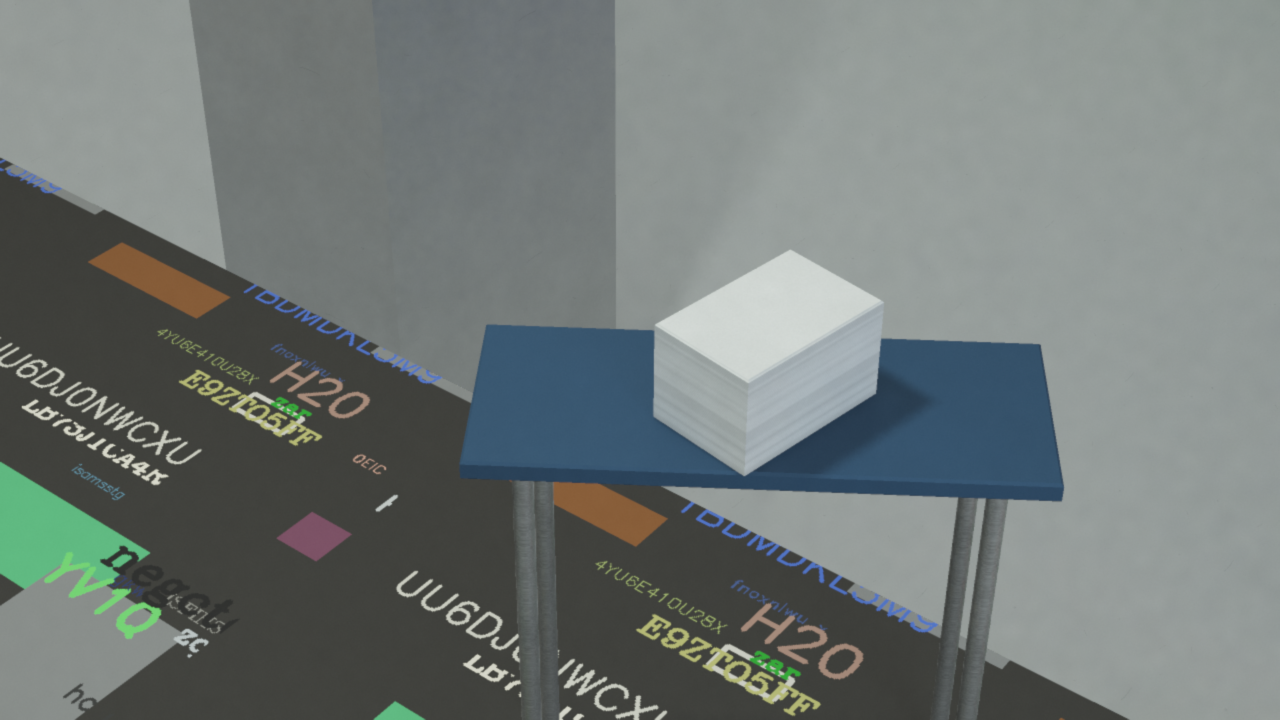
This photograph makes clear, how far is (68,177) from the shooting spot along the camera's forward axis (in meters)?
2.488

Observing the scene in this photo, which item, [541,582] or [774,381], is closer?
[774,381]

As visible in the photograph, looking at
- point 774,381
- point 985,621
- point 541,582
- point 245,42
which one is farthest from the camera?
point 245,42

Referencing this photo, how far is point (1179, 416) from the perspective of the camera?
213.2 centimetres

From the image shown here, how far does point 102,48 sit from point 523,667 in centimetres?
214.1

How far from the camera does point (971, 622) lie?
74.9cm

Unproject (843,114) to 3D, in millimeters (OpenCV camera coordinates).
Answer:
(254, -306, 2613)

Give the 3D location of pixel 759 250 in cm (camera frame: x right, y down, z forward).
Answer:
(13.5, -12.4, 237.0)

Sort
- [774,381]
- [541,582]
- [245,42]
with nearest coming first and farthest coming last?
[774,381]
[541,582]
[245,42]

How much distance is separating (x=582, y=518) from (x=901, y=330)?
1.287m

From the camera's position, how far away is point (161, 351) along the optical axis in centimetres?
110.9

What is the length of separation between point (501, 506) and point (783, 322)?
33.7 cm

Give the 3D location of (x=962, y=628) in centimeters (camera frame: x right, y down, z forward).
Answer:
(29.0, 24.1, 188.5)

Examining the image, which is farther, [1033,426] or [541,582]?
[541,582]

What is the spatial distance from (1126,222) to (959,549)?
66.23 inches

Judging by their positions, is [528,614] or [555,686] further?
[555,686]

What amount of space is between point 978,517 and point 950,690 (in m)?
1.164

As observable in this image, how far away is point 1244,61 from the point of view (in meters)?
2.726

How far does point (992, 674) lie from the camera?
0.922 metres

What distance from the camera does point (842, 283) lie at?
28.45 inches

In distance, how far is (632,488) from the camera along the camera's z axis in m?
1.021

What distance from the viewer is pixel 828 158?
8.298ft

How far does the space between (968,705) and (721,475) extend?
0.144m
